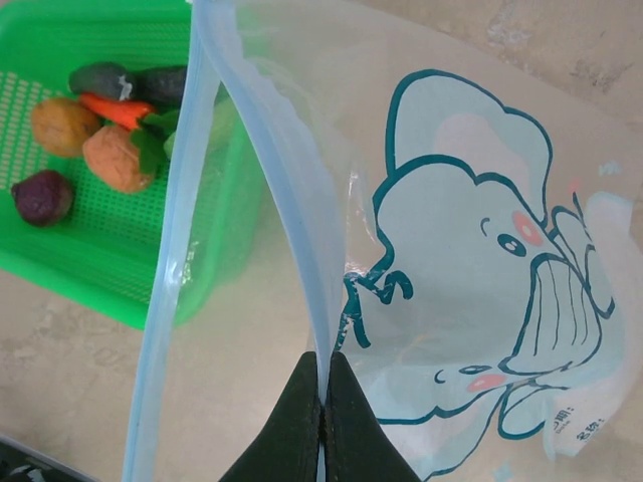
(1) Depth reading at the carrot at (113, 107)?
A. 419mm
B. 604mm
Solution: A. 419mm
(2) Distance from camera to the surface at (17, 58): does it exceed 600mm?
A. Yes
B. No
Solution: B. No
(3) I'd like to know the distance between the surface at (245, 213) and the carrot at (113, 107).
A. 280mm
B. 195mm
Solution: B. 195mm
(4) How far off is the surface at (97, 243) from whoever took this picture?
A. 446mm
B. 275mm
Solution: A. 446mm
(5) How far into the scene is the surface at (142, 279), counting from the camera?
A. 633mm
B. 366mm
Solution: B. 366mm
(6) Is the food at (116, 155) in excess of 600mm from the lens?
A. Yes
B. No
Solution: B. No
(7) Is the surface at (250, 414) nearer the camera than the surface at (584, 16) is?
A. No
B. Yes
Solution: A. No
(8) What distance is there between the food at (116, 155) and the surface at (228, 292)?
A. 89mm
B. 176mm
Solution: B. 176mm
